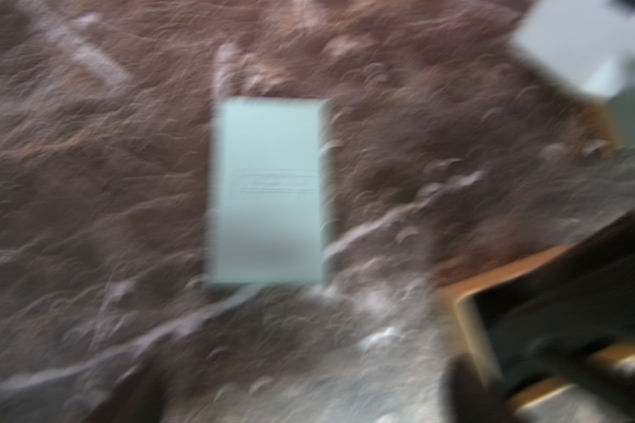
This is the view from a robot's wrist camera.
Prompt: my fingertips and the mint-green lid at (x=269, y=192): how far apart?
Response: 7.9 cm away.

